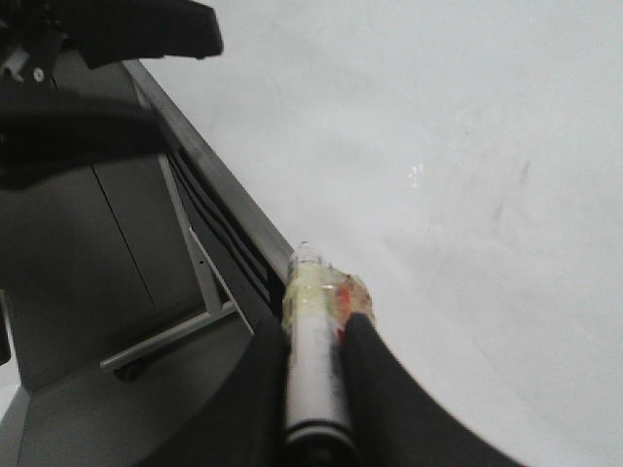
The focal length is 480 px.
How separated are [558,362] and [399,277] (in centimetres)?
8.5

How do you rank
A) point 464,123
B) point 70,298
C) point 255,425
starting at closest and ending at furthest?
point 255,425
point 464,123
point 70,298

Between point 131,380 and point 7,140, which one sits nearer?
point 7,140

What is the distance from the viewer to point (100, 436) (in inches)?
44.91

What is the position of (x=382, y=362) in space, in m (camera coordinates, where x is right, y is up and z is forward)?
(0.012, -0.026, 0.089)

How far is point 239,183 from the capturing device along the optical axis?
0.375 metres

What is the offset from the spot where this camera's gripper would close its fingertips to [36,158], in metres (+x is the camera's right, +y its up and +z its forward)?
(-0.093, 0.053, 0.041)

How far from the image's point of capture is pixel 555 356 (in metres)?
0.199

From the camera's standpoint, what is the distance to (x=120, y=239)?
101.1cm

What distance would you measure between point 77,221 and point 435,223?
2.832ft

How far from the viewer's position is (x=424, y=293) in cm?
24.6

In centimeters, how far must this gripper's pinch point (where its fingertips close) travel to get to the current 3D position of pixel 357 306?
2.3

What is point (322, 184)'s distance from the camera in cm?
31.1

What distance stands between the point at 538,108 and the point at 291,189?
16.4cm

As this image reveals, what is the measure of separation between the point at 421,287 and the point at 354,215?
6.3cm

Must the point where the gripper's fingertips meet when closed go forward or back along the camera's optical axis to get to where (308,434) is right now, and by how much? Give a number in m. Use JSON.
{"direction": "back", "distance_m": 0.038}

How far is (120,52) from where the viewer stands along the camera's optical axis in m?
0.203

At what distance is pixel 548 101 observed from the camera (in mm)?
222

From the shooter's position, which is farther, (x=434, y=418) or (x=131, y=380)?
(x=131, y=380)

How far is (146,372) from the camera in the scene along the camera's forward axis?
125.5cm

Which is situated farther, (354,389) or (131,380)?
(131,380)

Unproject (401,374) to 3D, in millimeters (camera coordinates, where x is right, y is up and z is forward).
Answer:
(15, -27, 85)

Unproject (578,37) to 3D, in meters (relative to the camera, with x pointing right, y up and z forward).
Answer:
(0.120, 0.085, 0.219)

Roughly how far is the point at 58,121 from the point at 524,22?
0.215 metres

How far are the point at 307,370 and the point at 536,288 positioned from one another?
0.152m

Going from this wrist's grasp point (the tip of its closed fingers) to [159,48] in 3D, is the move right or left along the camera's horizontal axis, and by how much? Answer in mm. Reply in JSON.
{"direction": "left", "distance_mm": 65}

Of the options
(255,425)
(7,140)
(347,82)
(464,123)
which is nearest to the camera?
(255,425)
